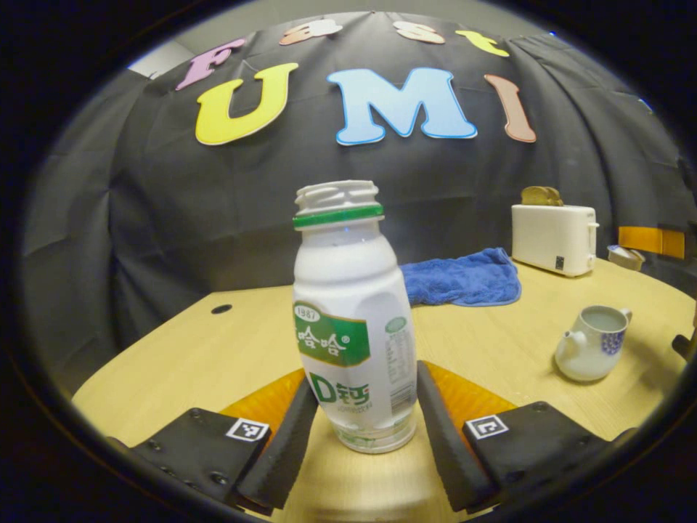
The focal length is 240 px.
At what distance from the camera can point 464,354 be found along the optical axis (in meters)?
0.233

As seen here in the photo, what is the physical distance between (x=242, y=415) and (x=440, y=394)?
0.320ft

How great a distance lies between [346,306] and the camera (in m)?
0.086

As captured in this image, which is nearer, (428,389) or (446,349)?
(428,389)

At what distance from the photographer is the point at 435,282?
0.385m

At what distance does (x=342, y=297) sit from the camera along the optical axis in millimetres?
87

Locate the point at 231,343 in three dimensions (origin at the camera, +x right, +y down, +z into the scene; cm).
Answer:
(-19.9, 15.4, 33.5)

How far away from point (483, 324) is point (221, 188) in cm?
66.5

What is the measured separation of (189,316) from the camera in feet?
1.542

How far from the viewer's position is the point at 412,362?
0.105 m

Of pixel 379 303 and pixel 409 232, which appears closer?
pixel 379 303

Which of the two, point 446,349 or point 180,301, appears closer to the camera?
point 446,349

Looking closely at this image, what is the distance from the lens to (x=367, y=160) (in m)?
0.499

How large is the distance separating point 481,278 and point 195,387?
526 millimetres

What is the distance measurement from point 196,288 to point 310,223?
0.683 m

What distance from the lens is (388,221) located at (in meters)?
0.534

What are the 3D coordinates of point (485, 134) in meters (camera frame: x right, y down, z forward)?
(0.364, -0.396, 0.460)

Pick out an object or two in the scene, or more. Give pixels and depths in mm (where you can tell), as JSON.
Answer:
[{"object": "bench", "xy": [201, 349], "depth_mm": 315}, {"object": "teapot", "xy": [592, 342]}, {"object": "water bottle", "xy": [353, 319]}]
